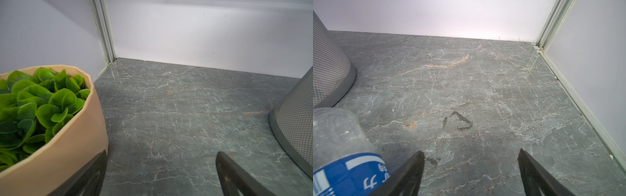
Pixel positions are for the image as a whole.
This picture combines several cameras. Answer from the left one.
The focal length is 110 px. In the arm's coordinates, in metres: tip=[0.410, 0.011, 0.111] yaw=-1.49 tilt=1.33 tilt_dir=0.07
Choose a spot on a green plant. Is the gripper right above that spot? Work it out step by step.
Green plant: pixel (61, 104)
Where the gripper would land: (155, 190)
Offset right in the image ≈ -0.100 m
Offset up in the image ≈ 0.044 m
Image right, in the arm's axes = (cos(yaw), sin(yaw)) = (cos(-1.49), sin(-1.49)) = (0.081, -0.997)
Image up, in the arm's axes = (-sin(yaw), cos(yaw)) = (0.997, 0.081)
Move = offset right · image right + offset up · image up = -0.100 · (0.081, -0.997) + 0.044 · (0.997, 0.081) = (0.036, 0.103) m
Target = tip + move = (0.410, 0.011) + (0.036, 0.103) = (0.446, 0.114) m
Distance to move = √(0.036² + 0.103²) = 0.109 m
Lined up (within 0.02 m)? 0.109 ≥ 0.02, so no
